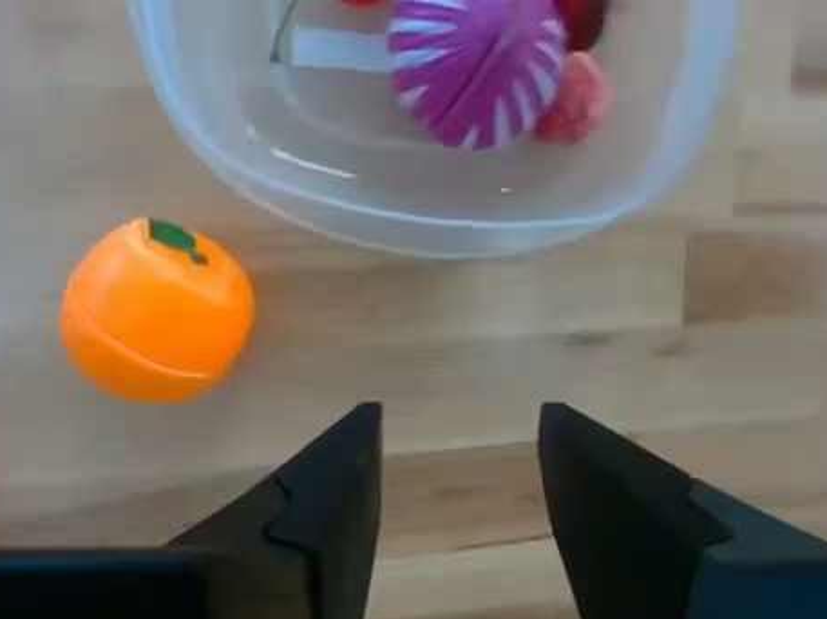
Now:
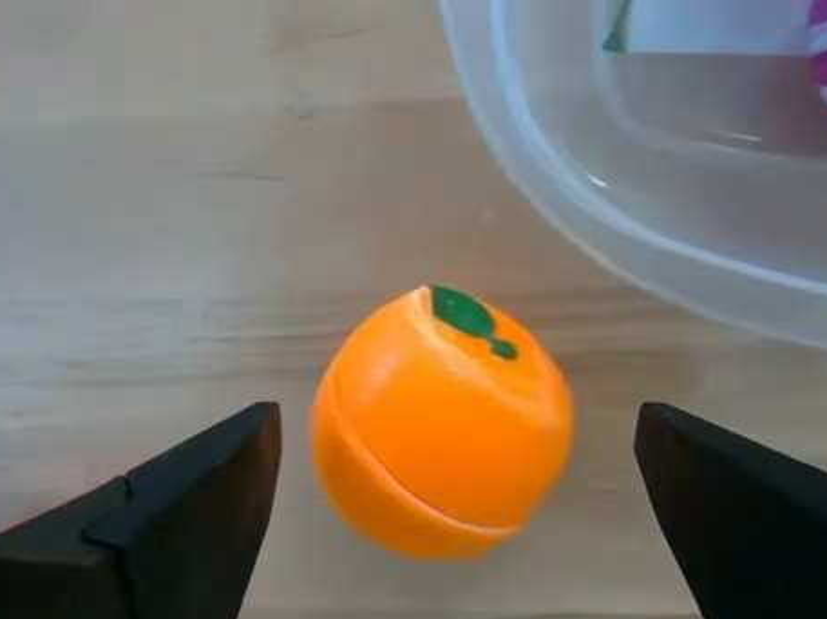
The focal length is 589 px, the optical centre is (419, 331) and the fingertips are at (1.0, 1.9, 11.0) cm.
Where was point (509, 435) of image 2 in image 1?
[197, 311]
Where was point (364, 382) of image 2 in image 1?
[96, 282]
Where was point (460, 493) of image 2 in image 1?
[165, 349]
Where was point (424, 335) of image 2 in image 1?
[136, 248]
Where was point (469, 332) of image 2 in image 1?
[175, 247]
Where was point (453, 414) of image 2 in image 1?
[156, 297]
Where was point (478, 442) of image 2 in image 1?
[175, 315]
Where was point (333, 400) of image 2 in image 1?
[73, 294]
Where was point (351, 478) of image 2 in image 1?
[90, 348]
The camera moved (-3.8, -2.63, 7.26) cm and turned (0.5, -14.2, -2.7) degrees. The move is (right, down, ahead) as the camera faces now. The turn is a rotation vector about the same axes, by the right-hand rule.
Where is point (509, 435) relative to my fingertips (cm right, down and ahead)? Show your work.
Same point in image 1: (197, 311)
Lens distortion: small
Without the rotation = (197, 311) rotated by (-0.5, 14.2, 2.7) degrees = (353, 311)
Parallax in x = 353 - 509 = -156 px
Pixels from centre = 353 - 419 = -66 px
Depth = (focal length * move right - pixels from centre * move ahead) / parallax = (589 * (-3.8) - (-66) * 7.26) / (-156) = (-2238.2 - (-479.16)) / (-156) = -1759.04 / (-156) = 11.3 cm
Right of the camera = (x - centre x) * depth / focal length = (509 - 419) * 11.3 / 589 = 1.7 cm
Down from the camera = (y - centre y) * depth / focal length = (435 - 331) * 11.3 / 589 = 2.0 cm
Offset = (right, down, depth) - fingertips = (1.7, 2.0, 11.3) - (1.0, 1.9, 11.0) = (0.7, 0.1, 0.3) cm
Between the fingers? yes
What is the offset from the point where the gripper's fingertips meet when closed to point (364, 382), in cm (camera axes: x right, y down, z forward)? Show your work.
Same point in image 1: (96, 282)
Lens distortion: small
Without the rotation = (96, 282) rotated by (-0.5, 14.2, 2.7) degrees = (269, 281)
Parallax in y = 281 - 382 = -101 px
Pixels from centre = 281 - 331 = -50 px
Depth = (focal length * move down - pixels from centre * move ahead) / parallax = (589 * (-2.63) - (-50) * 7.26) / (-101) = (-1549.07 - (-363)) / (-101) = -1186.07 / (-101) = 11.7 cm
Right of the camera = (x - centre x) * depth / focal length = (364 - 419) * 11.7 / 589 = -1.1 cm
Down from the camera = (y - centre y) * depth / focal length = (382 - 331) * 11.7 / 589 = 1.0 cm
Offset = (right, down, depth) - fingertips = (-1.1, 1.0, 11.7) - (1.0, 1.9, 11.0) = (-2.1, -0.9, 0.7) cm
Between the fingers? maybe
